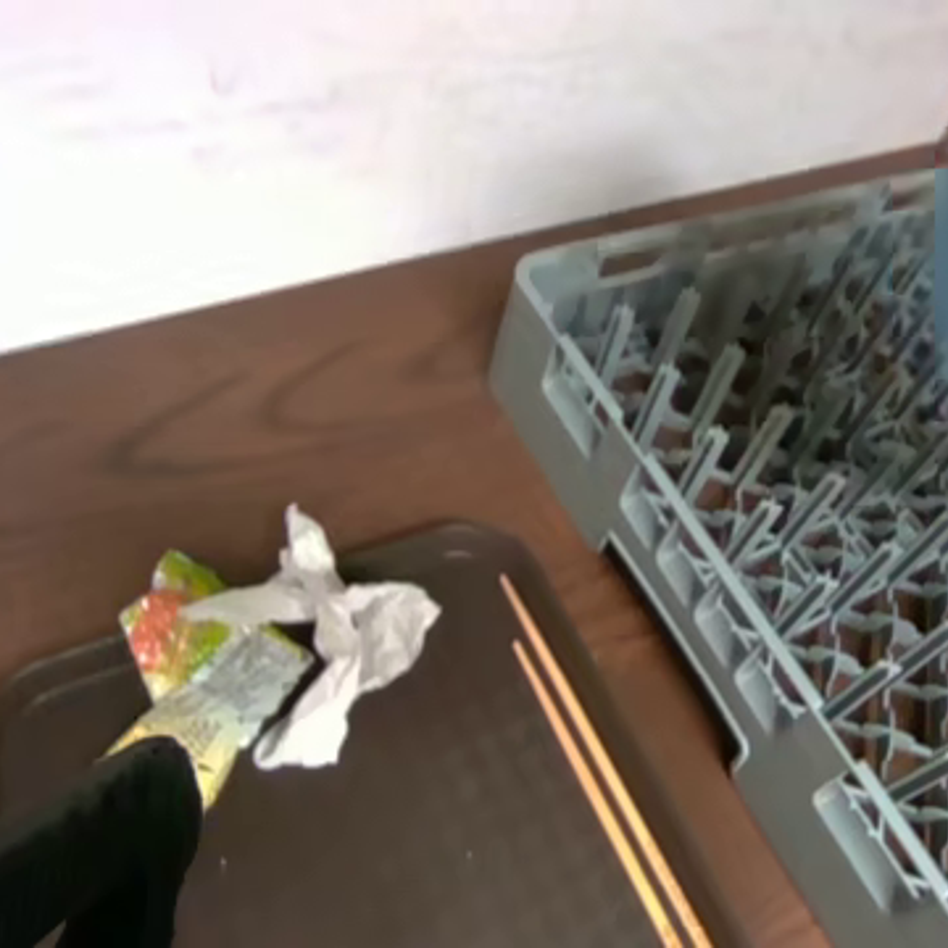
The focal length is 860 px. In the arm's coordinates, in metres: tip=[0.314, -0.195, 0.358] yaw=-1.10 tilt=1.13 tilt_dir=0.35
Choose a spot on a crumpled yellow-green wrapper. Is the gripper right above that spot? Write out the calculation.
Crumpled yellow-green wrapper: pixel (206, 670)
Where the gripper would land: below the image
Error right in the image ≈ -0.116 m
Error up in the image ≈ 0.149 m
Image right, in the arm's axes = (cos(yaw), sin(yaw)) = (cos(-1.10), sin(-1.10)) = (0.454, -0.891)
Image up, in the arm's axes = (-sin(yaw), cos(yaw)) = (0.891, 0.454)
Move = error right * image right + error up * image up = -0.116 * (0.454, -0.891) + 0.149 * (0.891, 0.454) = (0.080, 0.171) m
Goal = tip + move = (0.314, -0.195) + (0.080, 0.171) = (0.394, -0.024) m
Distance to move = sqrt(0.080^2 + 0.171^2) = 0.189 m
Lined up (within 0.02 m)? 0.189 >= 0.02, so no
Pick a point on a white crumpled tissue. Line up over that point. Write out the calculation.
White crumpled tissue: pixel (348, 633)
Where the gripper would land: below the image
Error right in the image ≈ -0.049 m
Error up in the image ≈ 0.157 m
Image right, in the arm's axes = (cos(yaw), sin(yaw)) = (cos(-1.10), sin(-1.10)) = (0.454, -0.891)
Image up, in the arm's axes = (-sin(yaw), cos(yaw)) = (0.891, 0.454)
Move = error right * image right + error up * image up = -0.049 * (0.454, -0.891) + 0.157 * (0.891, 0.454) = (0.118, 0.115) m
Goal = tip + move = (0.314, -0.195) + (0.118, 0.115) = (0.432, -0.080) m
Distance to move = sqrt(0.118^2 + 0.115^2) = 0.165 m
Already lined up (within 0.02 m)? 0.165 >= 0.02, so no
